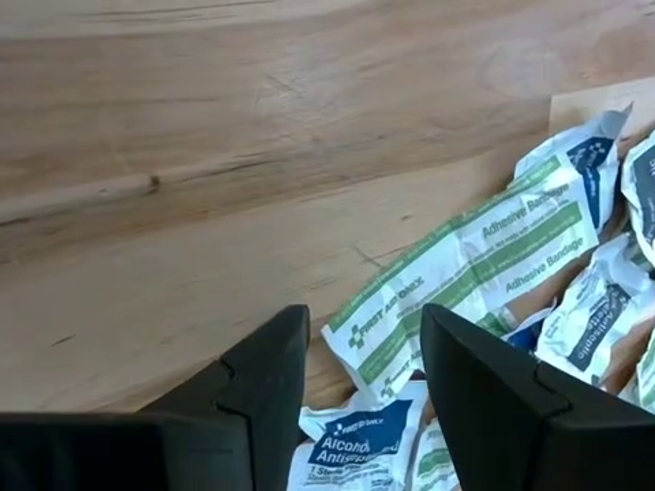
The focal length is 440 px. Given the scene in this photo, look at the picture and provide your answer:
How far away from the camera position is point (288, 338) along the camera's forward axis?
85 millimetres

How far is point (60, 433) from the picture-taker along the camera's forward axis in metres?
0.034

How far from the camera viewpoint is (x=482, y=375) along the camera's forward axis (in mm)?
72

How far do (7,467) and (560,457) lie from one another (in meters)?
0.058

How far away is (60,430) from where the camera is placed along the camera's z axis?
3.4 centimetres

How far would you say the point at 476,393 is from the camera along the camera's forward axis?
0.074 m

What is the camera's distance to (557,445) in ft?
0.176

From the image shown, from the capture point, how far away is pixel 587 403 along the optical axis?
0.060 m

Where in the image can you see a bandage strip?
(481, 259)

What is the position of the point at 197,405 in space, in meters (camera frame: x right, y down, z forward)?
(-0.017, 0.021, 0.058)

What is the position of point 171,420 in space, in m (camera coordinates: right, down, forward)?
(-0.013, 0.014, 0.035)

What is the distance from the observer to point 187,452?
0.038m
